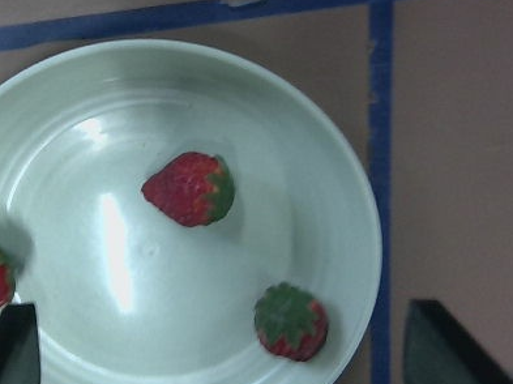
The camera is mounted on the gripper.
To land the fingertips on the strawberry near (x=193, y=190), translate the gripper 0.7 centimeters to the left, 1.3 centimeters up and 9.0 centimeters forward.
